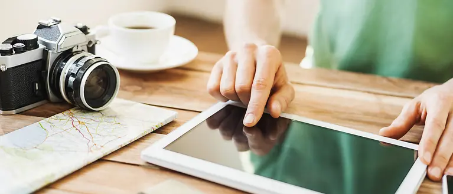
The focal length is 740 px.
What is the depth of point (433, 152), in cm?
78.6
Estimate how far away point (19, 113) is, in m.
0.858
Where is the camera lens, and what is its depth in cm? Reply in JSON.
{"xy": [84, 80], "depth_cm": 83.4}
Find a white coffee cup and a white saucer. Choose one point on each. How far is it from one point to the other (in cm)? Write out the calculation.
White coffee cup: pixel (139, 38), depth ≈ 97.3 cm
White saucer: pixel (165, 62), depth ≈ 101.1 cm
Difference across the image ≈ 4.4 cm
Depth difference = 101.1 − 97.3 = 3.8 cm
Straight-line distance = √(difference across the image² + depth difference²) = √(4.4² + 3.8²) = 5.8 cm
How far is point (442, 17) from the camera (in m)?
1.037
